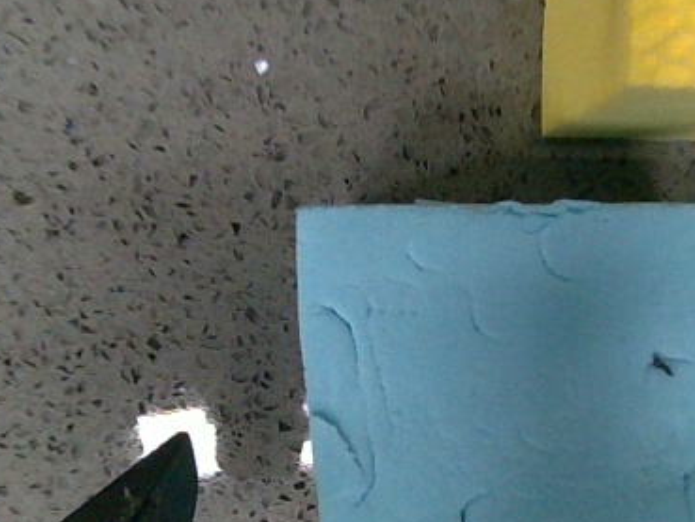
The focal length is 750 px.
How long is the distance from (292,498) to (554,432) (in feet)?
0.252

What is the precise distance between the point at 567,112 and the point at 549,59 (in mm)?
23

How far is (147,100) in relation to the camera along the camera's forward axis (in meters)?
0.144

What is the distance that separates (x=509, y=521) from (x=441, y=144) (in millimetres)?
74

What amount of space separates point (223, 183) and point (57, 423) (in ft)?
0.188

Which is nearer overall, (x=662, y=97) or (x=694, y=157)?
(x=662, y=97)

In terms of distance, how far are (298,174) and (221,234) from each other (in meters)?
0.019

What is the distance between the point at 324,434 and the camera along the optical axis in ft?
0.282

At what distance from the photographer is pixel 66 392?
0.494 ft

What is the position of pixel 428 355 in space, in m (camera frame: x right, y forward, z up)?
(0.009, 0.085, -0.011)

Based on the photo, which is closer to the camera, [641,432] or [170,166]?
[641,432]

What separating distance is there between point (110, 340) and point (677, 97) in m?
0.112

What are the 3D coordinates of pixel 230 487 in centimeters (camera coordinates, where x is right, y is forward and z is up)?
(-2.3, 14.8, -4.4)

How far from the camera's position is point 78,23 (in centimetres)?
14.5

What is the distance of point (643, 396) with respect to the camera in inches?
3.26

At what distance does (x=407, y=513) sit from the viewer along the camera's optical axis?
0.283 feet

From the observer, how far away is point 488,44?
13.6 cm

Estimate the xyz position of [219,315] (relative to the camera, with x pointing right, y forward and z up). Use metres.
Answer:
(-0.024, 0.146, -0.010)

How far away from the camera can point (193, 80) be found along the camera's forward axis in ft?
0.469

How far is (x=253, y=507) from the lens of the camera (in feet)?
0.486

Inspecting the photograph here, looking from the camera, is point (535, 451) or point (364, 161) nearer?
point (535, 451)
